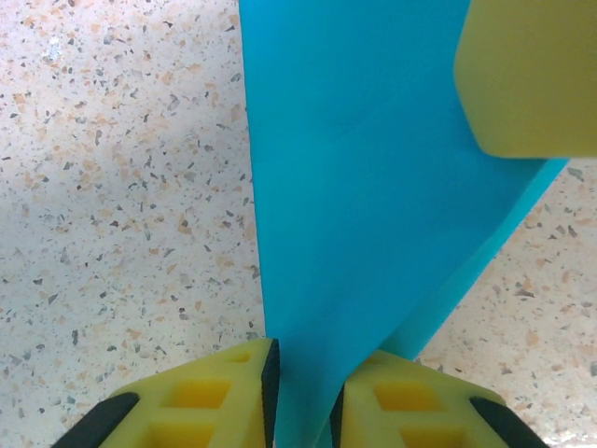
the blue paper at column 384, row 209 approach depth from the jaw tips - 15 millimeters
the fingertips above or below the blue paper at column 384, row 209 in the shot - Below
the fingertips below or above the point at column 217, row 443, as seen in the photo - Above
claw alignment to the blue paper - Right by 20 millimeters, up by 35 millimeters
